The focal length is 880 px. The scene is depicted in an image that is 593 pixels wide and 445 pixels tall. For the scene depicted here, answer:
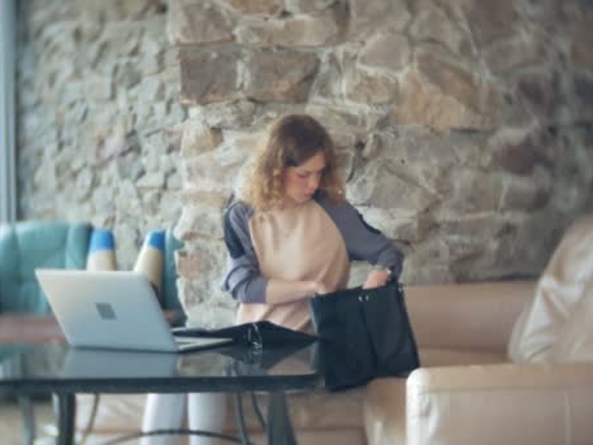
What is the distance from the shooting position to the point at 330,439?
9.91ft

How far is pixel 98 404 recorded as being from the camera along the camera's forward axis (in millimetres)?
2971

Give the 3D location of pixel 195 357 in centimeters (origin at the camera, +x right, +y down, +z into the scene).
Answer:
(-25, 33, 215)

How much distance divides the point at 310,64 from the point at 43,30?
2.86 meters

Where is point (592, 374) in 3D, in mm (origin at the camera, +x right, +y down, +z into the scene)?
(657, 336, 1967)

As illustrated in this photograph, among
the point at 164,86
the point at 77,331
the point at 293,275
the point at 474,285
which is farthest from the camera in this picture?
the point at 164,86

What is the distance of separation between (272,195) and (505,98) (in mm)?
1266

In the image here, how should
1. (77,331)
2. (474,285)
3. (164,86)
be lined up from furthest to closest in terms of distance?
(164,86) > (474,285) > (77,331)

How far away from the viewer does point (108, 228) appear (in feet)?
18.2

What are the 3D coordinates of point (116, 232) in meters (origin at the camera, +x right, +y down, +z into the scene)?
(-1.13, 0.06, 5.50)

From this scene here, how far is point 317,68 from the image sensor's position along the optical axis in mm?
3445

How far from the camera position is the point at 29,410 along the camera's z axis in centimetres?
266

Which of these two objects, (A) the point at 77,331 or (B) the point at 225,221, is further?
(B) the point at 225,221

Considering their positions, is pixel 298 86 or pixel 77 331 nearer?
pixel 77 331

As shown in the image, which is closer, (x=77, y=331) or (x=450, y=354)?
(x=77, y=331)

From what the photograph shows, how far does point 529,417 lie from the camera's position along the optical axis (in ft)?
6.30

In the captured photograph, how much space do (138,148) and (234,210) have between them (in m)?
2.71

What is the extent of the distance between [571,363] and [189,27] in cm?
206

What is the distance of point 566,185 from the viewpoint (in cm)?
368

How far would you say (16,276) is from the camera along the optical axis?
5031 millimetres

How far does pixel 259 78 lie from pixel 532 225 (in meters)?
1.27

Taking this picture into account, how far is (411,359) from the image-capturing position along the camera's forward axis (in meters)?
2.62

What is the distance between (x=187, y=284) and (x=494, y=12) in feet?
5.43
